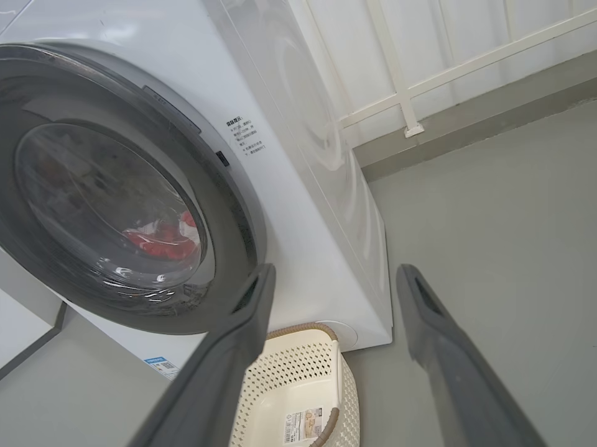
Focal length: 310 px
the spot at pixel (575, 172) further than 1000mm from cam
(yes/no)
no

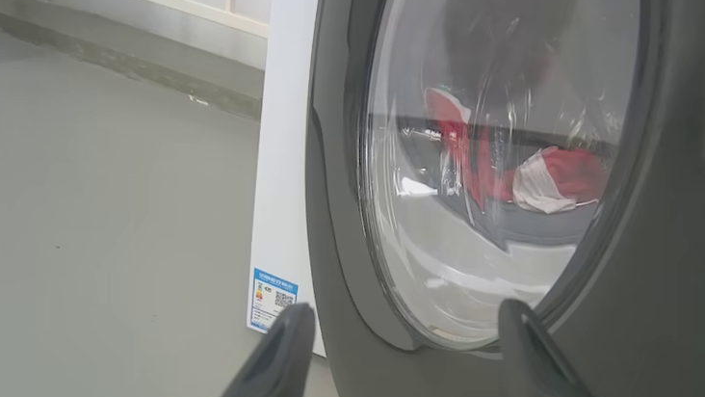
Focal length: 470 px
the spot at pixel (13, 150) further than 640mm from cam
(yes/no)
yes

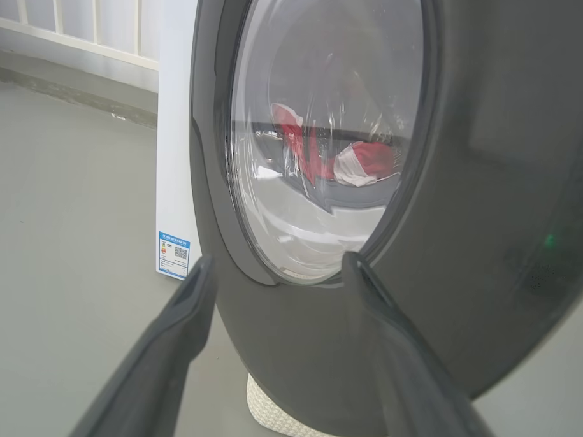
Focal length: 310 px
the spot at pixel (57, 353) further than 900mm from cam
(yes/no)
no

